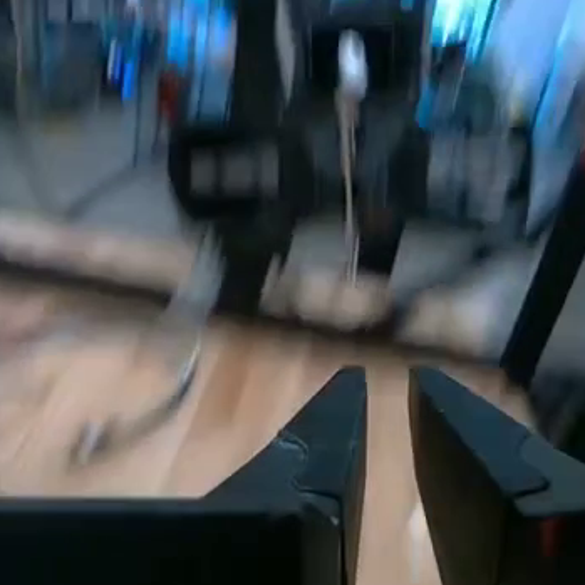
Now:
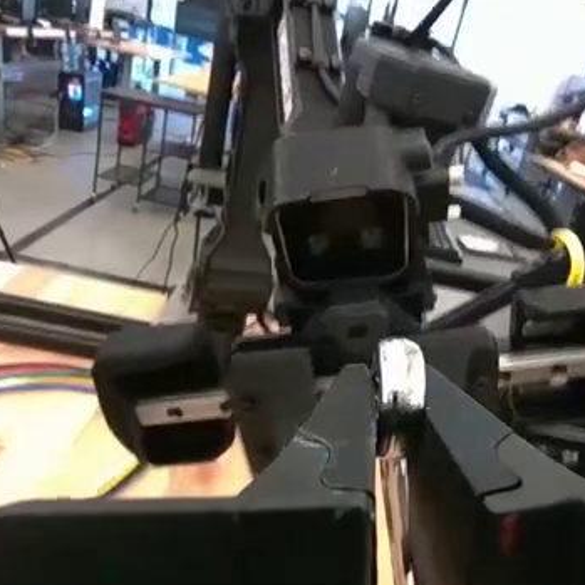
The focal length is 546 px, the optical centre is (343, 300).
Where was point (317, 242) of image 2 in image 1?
moved
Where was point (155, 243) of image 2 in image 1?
hidden
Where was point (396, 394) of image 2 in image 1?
moved
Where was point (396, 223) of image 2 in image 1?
moved
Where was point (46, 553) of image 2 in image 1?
on the gripper
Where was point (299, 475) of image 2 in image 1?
on the gripper
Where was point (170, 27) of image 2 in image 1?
out of view
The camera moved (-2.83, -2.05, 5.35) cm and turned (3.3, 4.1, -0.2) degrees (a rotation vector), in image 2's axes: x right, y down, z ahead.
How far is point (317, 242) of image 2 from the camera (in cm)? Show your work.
Match in image 1: it moved, so can't triangulate
Depth by eye ≈ 18.8 cm
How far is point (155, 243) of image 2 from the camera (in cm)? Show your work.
Match in image 1: hidden, so can't triangulate
Depth by eye ≈ 310.5 cm
